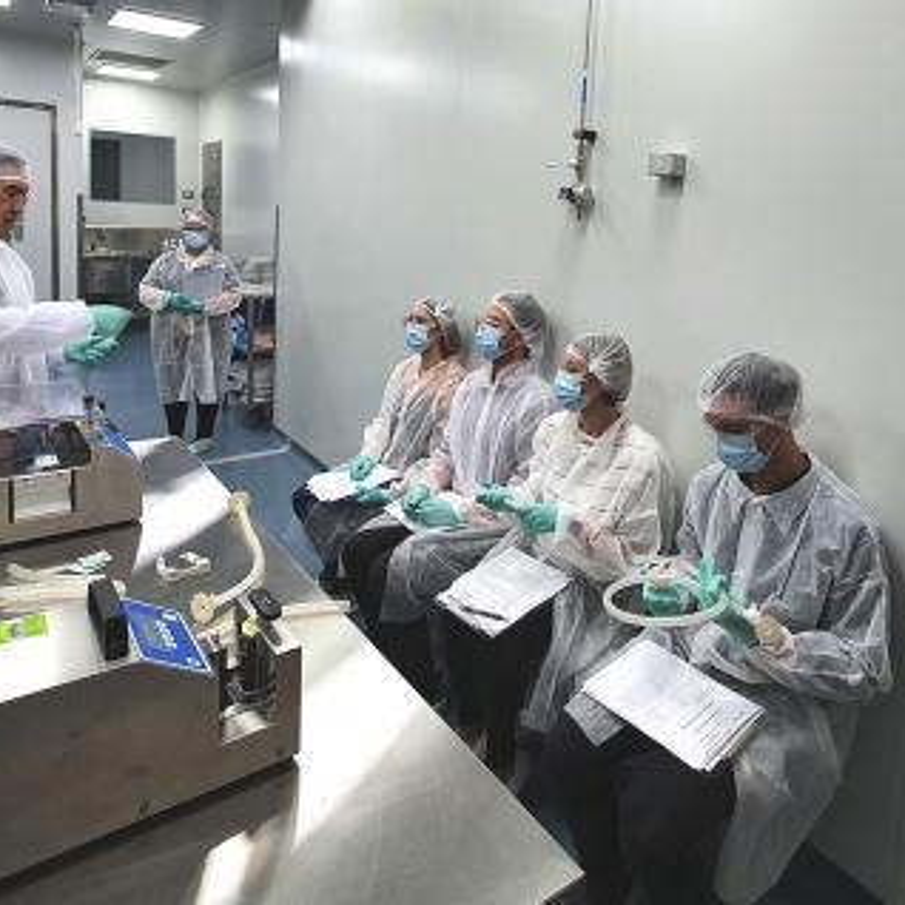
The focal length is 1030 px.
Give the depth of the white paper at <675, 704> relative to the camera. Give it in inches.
~64 inches
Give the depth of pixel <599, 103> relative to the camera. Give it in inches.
~91 inches
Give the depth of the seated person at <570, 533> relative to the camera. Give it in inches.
~76 inches
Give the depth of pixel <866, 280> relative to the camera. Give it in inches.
~68 inches
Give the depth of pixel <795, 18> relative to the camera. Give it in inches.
~72 inches
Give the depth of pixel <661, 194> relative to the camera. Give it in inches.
~84 inches
